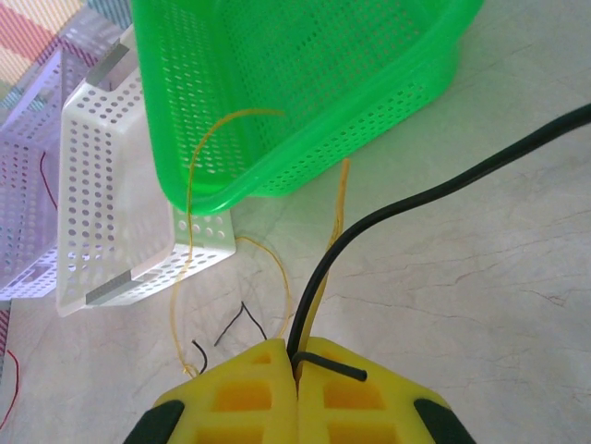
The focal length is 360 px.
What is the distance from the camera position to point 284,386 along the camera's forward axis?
6.8cm

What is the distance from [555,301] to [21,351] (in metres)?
0.77

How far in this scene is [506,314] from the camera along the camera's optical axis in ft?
0.72

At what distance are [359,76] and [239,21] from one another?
0.20m

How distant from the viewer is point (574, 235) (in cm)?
20.7

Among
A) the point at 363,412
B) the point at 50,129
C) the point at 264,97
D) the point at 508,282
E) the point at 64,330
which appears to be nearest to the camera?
the point at 363,412

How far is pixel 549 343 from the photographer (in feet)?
0.67

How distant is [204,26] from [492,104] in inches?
13.50

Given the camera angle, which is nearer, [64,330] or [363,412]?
[363,412]

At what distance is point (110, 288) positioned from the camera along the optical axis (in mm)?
334

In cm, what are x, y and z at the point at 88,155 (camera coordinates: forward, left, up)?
(49.0, 27.6, 9.2)

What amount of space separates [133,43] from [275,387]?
0.47 metres

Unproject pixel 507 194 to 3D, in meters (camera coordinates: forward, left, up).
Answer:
(0.232, -0.139, 0.018)

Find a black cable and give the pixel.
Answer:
[385,213]

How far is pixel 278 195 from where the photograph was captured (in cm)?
32.1

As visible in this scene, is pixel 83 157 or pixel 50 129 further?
pixel 50 129

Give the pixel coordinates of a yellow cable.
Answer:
[341,198]

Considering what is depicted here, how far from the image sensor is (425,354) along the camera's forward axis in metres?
0.24

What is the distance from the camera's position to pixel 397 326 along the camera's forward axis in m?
0.26
